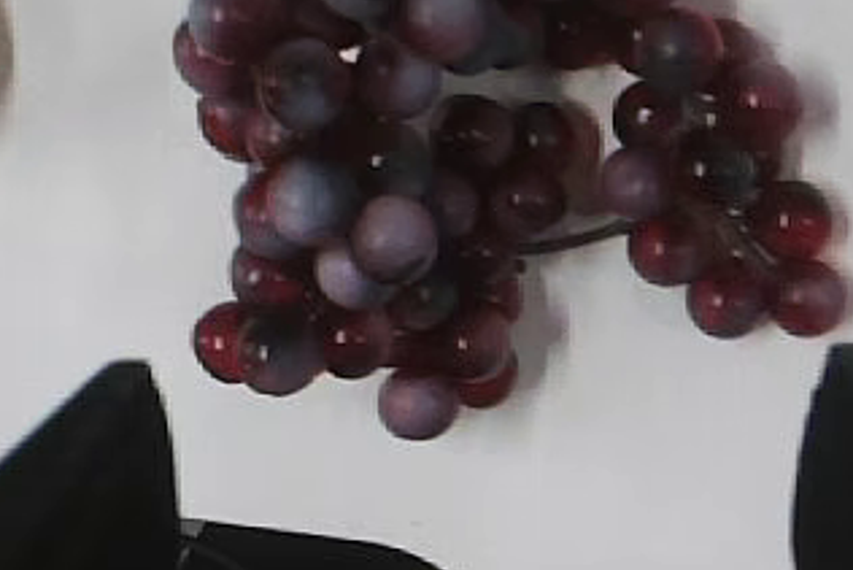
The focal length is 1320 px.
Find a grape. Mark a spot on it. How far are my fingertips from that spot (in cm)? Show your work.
Where the fingertips would meet: pixel (489, 466), depth ~ 12.1 cm
Grape: pixel (398, 230), depth ~ 26.4 cm
Ahead = object depth - fingertip depth = 26.4 - 12.1 = 14.3 cm
Right of the fingertips ~ -2.0 cm
Down from the fingertips ~ -1.7 cm
Total distance = sqrt(ahead**2 + right**2 + down**2) = sqrt(14.3**2 + (-2.0)**2 + (-1.7)**2) = 14.5 cm
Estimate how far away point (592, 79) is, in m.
0.32
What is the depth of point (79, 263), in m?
0.37
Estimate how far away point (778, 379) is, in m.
0.32
